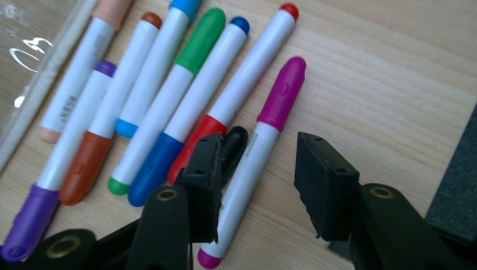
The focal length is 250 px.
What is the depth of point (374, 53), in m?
0.159
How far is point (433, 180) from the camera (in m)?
0.145
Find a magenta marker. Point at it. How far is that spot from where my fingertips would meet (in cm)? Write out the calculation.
Where the fingertips would meet: at (257, 149), depth ≈ 11.2 cm
Magenta marker: at (290, 79), depth ≈ 14.7 cm
Ahead = object depth - fingertip depth = 14.7 - 11.2 = 3.5 cm
Right of the fingertips ≈ 2.3 cm
Down from the fingertips ≈ -4.0 cm
Total distance = √(ahead² + right² + down²) = √(3.5² + 2.3² + (-4.0)²) = 5.8 cm
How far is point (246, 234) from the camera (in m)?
0.150
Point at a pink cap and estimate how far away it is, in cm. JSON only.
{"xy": [111, 14], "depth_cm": 16.6}
